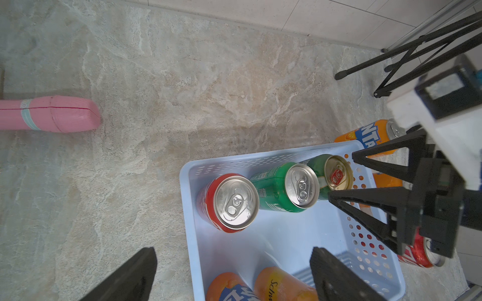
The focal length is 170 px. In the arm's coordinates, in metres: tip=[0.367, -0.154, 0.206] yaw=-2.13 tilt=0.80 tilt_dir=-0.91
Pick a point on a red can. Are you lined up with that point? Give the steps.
Red can: at (228, 199)
Spot straight below the gripper: (193, 223)
Gap right in the image ≈ 0.020 m
Gap up in the image ≈ 0.032 m
Image right, in the arm's axes = (cos(yaw), sin(yaw)) = (cos(-2.13), sin(-2.13)) = (-0.531, -0.848)
Image up, in the arm's axes = (-sin(yaw), cos(yaw)) = (0.848, -0.531)
Move = gap right * image right + gap up * image up = 0.020 * (-0.531, -0.848) + 0.032 * (0.848, -0.531) = (0.017, -0.034) m
Target = tip + move = (0.367, -0.154) + (0.017, -0.034) = (0.384, -0.188) m
Distance to move = sqrt(0.017^2 + (-0.034)^2) = 0.038 m
Lined up (within 0.02 m)? 0.038 >= 0.02, so no
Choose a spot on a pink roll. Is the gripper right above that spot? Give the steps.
Pink roll: at (59, 114)
Spot straight below the gripper: (193, 223)
Gap right in the image ≈ -0.174 m
Gap up in the image ≈ 0.128 m
Image right, in the arm's axes = (cos(yaw), sin(yaw)) = (cos(-2.13), sin(-2.13)) = (-0.531, -0.848)
Image up, in the arm's axes = (-sin(yaw), cos(yaw)) = (0.848, -0.531)
Move = gap right * image right + gap up * image up = -0.174 * (-0.531, -0.848) + 0.128 * (0.848, -0.531) = (0.201, 0.080) m
Target = tip + move = (0.367, -0.154) + (0.201, 0.080) = (0.568, -0.074) m
Distance to move = sqrt(0.201^2 + 0.080^2) = 0.216 m
Lined up (within 0.02 m)? 0.216 >= 0.02, so no
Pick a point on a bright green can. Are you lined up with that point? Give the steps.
Bright green can: at (287, 186)
Spot straight below the gripper: (193, 223)
Gap right in the image ≈ 0.096 m
Gap up in the image ≈ 0.047 m
Image right, in the arm's axes = (cos(yaw), sin(yaw)) = (cos(-2.13), sin(-2.13)) = (-0.531, -0.848)
Image up, in the arm's axes = (-sin(yaw), cos(yaw)) = (0.848, -0.531)
Move = gap right * image right + gap up * image up = 0.096 * (-0.531, -0.848) + 0.047 * (0.848, -0.531) = (-0.011, -0.106) m
Target = tip + move = (0.367, -0.154) + (-0.011, -0.106) = (0.356, -0.260) m
Distance to move = sqrt((-0.011)^2 + (-0.106)^2) = 0.107 m
Lined up (within 0.02 m)? 0.107 >= 0.02, so no
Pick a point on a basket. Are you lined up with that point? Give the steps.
Basket: at (278, 240)
Spot straight below the gripper: (193, 223)
Gap right in the image ≈ 0.152 m
Gap up in the image ≈ -0.031 m
Image right, in the arm's axes = (cos(yaw), sin(yaw)) = (cos(-2.13), sin(-2.13)) = (-0.531, -0.848)
Image up, in the arm's axes = (-sin(yaw), cos(yaw)) = (0.848, -0.531)
Move = gap right * image right + gap up * image up = 0.152 * (-0.531, -0.848) + (-0.031) * (0.848, -0.531) = (-0.107, -0.112) m
Target = tip + move = (0.367, -0.154) + (-0.107, -0.112) = (0.260, -0.266) m
Distance to move = sqrt((-0.107)^2 + (-0.112)^2) = 0.155 m
Lined up (within 0.02 m)? 0.155 >= 0.02, so no
